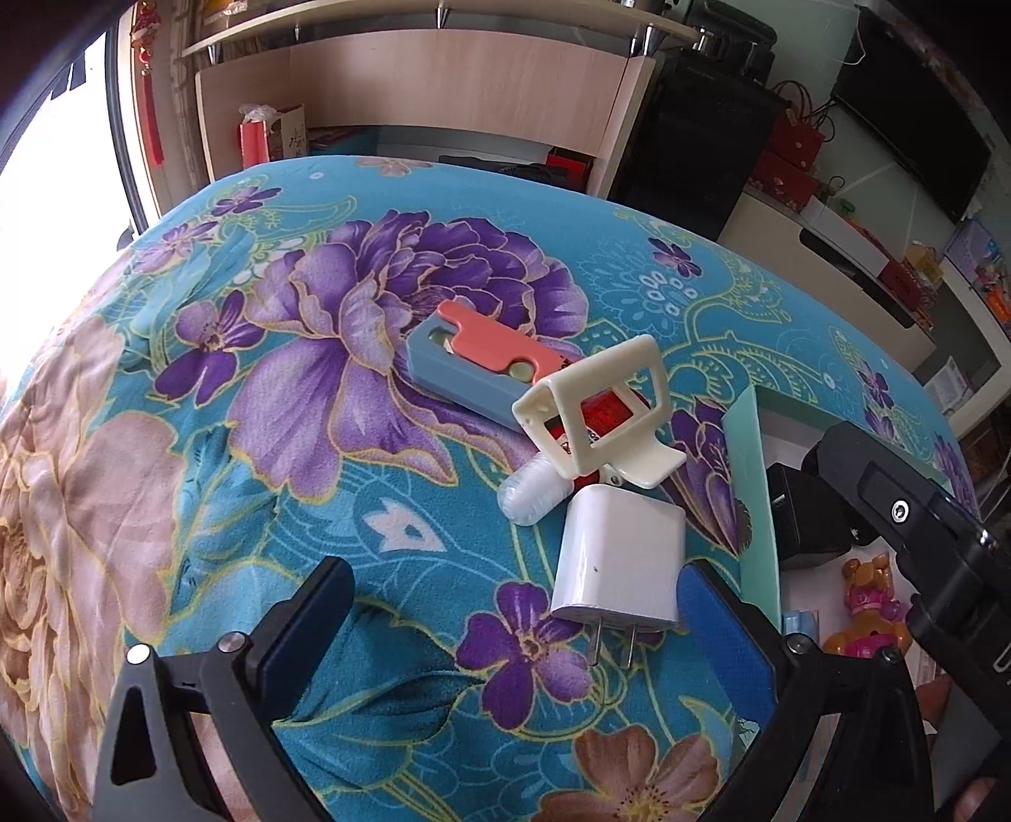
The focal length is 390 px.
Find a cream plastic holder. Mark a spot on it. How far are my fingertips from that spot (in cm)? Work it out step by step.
Where the fingertips would meet: pixel (512, 547), depth: about 13.1 cm
Cream plastic holder: pixel (633, 449), depth: about 13.0 cm
Forward = object depth - fingertip depth = 13.0 - 13.1 = -0.1 cm
Right of the fingertips: about 4.2 cm
Down from the fingertips: about -3.4 cm
Straight-line distance = sqrt(forward^2 + right^2 + down^2) = sqrt((-0.1)^2 + 4.2^2 + (-3.4)^2) = 5.4 cm
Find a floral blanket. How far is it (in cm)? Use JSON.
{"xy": [222, 423], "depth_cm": 13.3}
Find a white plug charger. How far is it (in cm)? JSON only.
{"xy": [623, 540], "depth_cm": 11.6}
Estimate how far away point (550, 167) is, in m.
1.050
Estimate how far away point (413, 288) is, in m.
0.195
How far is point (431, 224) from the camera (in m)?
0.231
